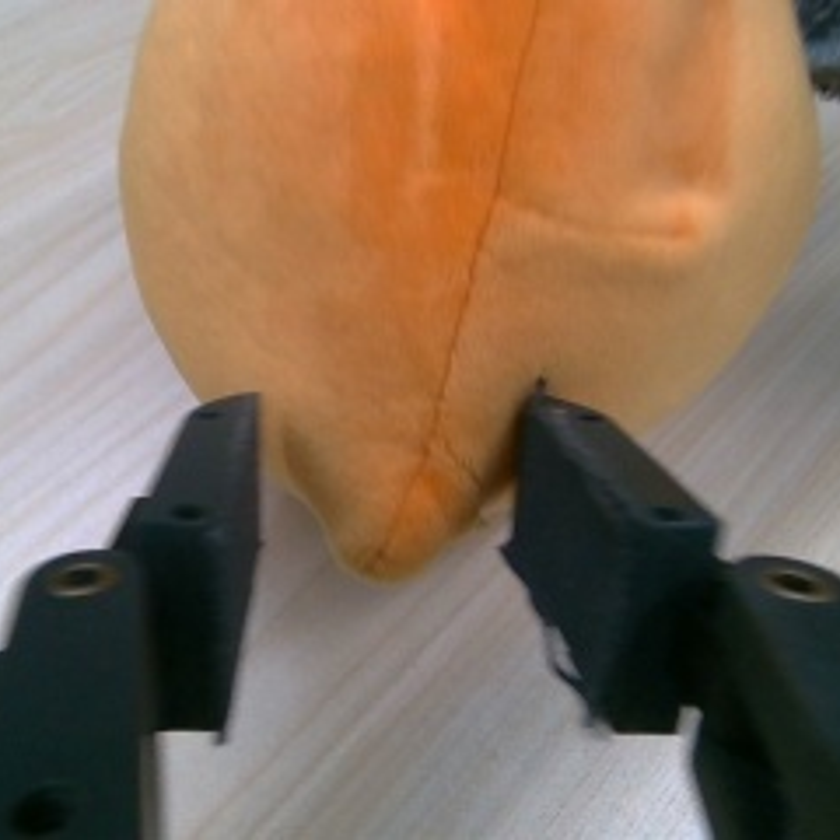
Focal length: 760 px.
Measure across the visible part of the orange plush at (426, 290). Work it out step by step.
Real size ≈ 10.1 cm
Opposite edges: (141, 290), (775, 290)
Apparent size = 775 - 141 = 634 px
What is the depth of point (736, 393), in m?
0.189
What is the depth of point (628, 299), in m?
0.103
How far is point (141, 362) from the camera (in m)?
0.195
